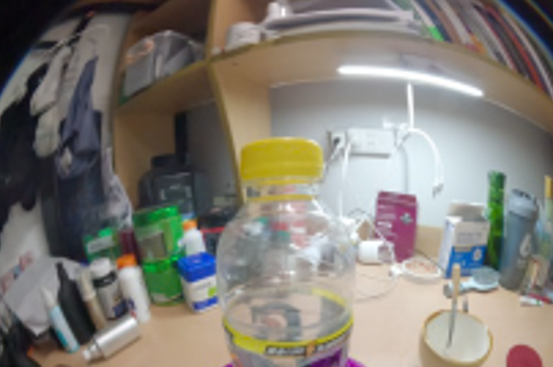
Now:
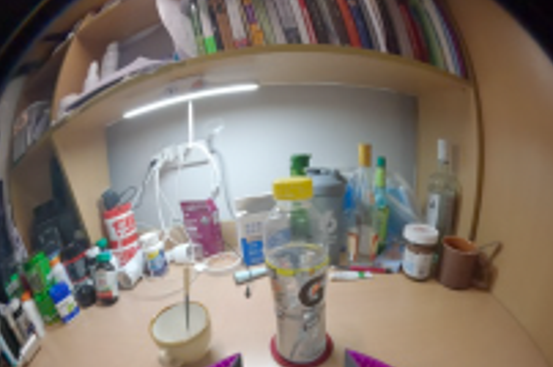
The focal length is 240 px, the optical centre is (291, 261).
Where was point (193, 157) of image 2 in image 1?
[373, 147]
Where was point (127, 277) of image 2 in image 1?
[308, 266]
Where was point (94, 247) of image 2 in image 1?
[256, 221]
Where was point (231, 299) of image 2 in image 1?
hidden
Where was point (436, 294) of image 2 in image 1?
out of view
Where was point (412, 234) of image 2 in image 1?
out of view
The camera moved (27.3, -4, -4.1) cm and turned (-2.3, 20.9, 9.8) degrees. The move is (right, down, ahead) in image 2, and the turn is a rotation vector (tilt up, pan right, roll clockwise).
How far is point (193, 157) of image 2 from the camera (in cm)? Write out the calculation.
Match in image 1: (373, 147)
Lens distortion: too large to triangulate
Estimated depth ≈ 69.2 cm
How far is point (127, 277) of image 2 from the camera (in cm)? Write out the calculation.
Match in image 1: (308, 266)
Lens distortion: too large to triangulate
Estimated depth ≈ 49.4 cm
